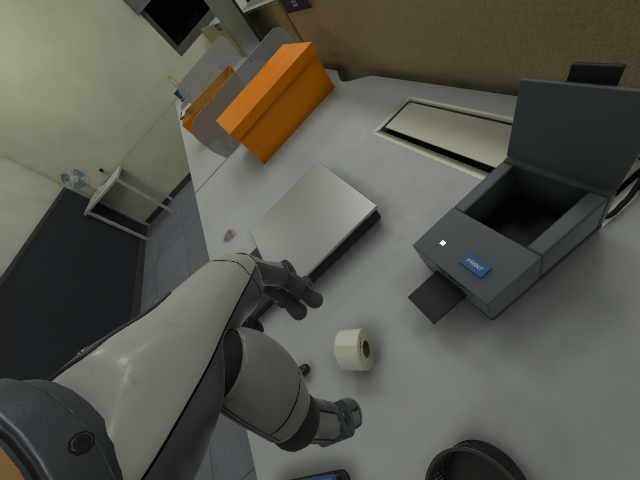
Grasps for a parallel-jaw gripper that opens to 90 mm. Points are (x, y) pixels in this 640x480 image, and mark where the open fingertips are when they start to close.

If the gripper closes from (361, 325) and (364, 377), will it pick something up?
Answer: Yes

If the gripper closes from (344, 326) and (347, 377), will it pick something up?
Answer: Yes

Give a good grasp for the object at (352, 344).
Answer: [[357, 380], [360, 322]]

